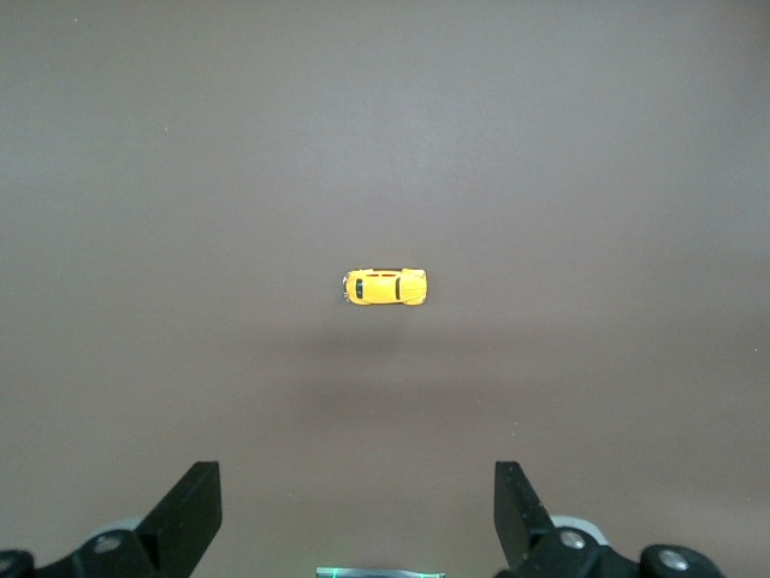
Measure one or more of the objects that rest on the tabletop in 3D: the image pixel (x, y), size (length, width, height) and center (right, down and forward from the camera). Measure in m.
yellow toy car: [408, 287]; [0.106, 0.047, 0.033]; [0.000, -0.003, 0.618] m

